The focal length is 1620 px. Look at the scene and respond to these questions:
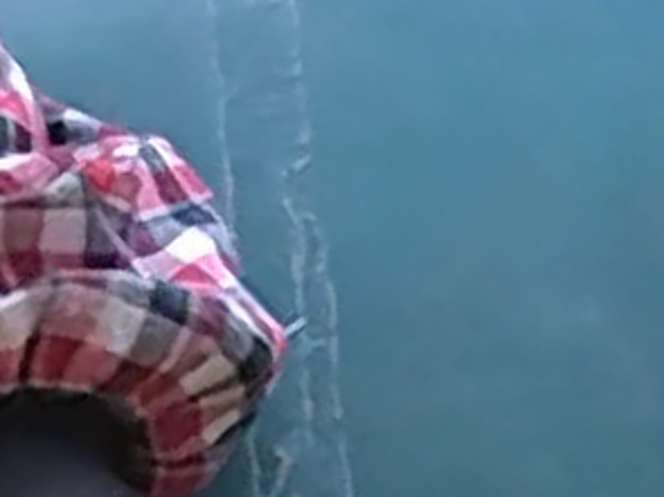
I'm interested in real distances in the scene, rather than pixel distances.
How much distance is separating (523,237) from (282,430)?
8.2cm

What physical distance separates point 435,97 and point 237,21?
0.060 metres

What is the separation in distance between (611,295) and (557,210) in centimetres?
2.8

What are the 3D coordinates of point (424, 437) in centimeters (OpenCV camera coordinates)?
(2.1, 4.3, 37.3)

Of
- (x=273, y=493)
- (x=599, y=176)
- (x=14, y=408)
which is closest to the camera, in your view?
(x=14, y=408)

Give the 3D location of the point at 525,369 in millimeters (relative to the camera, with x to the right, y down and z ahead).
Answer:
(46, 29, 385)

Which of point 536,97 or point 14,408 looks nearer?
point 14,408

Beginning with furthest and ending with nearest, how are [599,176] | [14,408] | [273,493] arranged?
[599,176] → [273,493] → [14,408]

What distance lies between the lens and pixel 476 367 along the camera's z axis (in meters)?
0.386

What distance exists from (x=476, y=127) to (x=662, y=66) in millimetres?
57

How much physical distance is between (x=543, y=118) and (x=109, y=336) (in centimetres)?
17.0

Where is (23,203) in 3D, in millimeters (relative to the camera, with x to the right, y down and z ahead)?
(-59, -9, 318)

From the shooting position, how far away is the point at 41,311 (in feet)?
0.940

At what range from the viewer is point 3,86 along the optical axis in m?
0.358

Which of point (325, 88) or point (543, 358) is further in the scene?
point (325, 88)

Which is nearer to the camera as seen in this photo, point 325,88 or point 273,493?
point 273,493

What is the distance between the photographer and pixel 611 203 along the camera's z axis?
411mm

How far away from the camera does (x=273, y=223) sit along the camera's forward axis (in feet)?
1.329

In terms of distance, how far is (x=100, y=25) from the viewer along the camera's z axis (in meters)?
0.447

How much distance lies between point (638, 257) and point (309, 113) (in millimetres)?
93

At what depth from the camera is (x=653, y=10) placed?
45.1cm

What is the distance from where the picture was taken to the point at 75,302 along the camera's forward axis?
29.2cm

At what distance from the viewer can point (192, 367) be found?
1.018 ft
